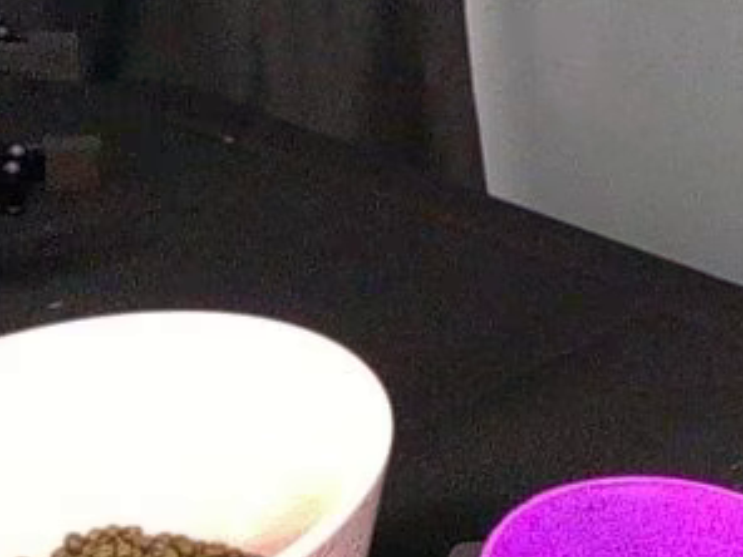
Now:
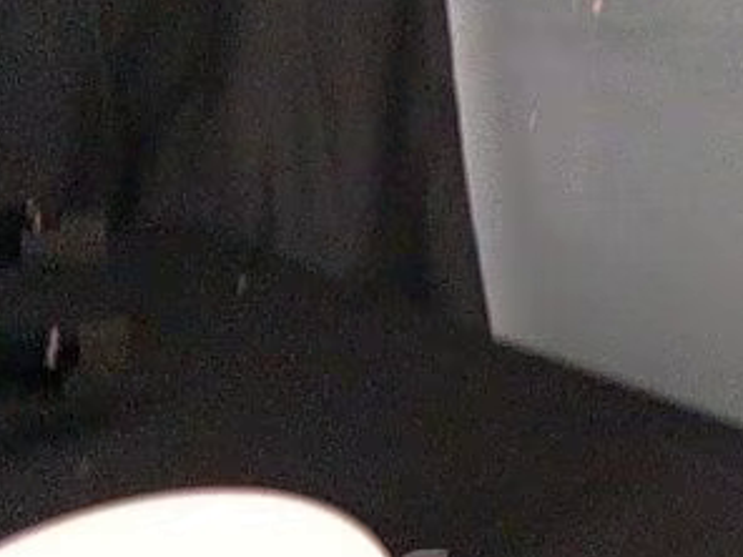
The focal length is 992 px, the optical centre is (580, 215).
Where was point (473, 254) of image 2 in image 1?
[471, 128]
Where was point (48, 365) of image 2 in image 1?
[9, 173]
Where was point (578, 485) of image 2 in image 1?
[582, 341]
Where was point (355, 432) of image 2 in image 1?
[344, 284]
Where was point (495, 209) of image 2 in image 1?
[495, 85]
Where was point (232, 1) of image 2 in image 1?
out of view
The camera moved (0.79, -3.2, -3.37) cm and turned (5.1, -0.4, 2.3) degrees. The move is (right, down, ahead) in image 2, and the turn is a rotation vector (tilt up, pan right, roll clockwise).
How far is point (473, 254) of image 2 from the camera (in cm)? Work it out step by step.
Match in image 1: (471, 128)
Lens distortion: small
Corrected for the turn = (471, 128) rotated by (-5.1, 0.4, -2.3) degrees = (477, 221)
Shift in y = 221 - 254 = -33 px
Pixels from centre = 221 - 215 = 6 px
Depth = (focal length * move down - pixels from centre * move ahead) / shift = (992 * (-3.2) - 6 * (-3.37)) / (-33) = (-3174.4 - (-20.22)) / (-33) = -3154.18 / (-33) = 95.6 cm
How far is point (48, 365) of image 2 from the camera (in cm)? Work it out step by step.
Match in image 1: (9, 173)
Lens distortion: small
Corrected for the turn = (9, 173) rotated by (-5.1, 0.4, -2.3) degrees = (18, 284)
Shift in y = 284 - 365 = -81 px
Pixels from centre = 284 - 215 = 69 px
Depth = (focal length * move down - pixels from centre * move ahead) / shift = (992 * (-3.2) - 69 * (-3.37)) / (-81) = (-3174.4 - (-232.53)) / (-81) = -2941.87 / (-81) = 36.3 cm
